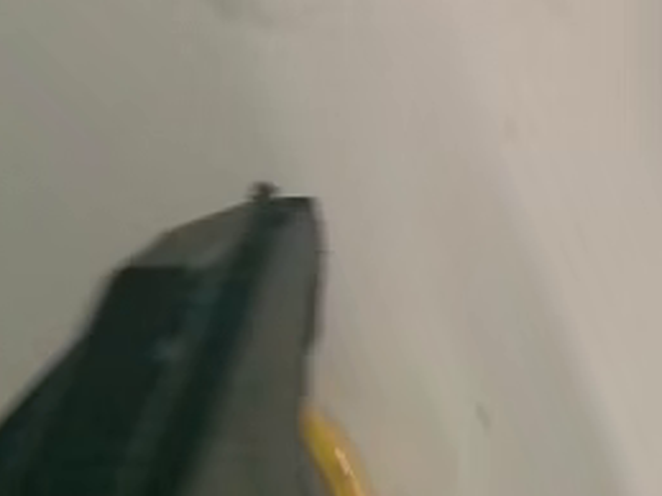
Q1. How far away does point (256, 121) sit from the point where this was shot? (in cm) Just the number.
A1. 19

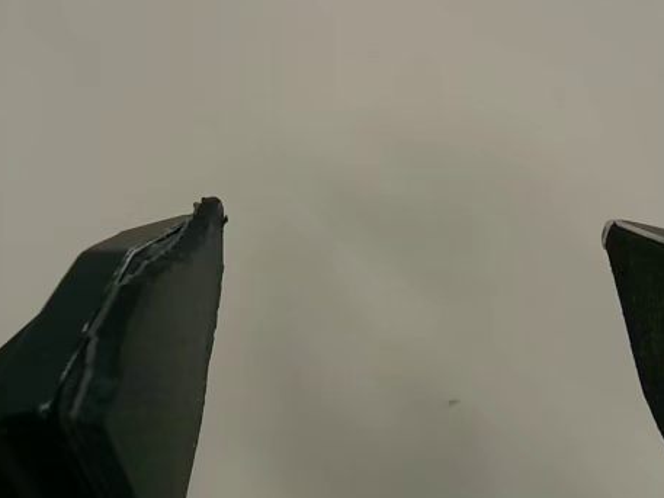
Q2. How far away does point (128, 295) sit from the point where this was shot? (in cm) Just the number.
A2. 7

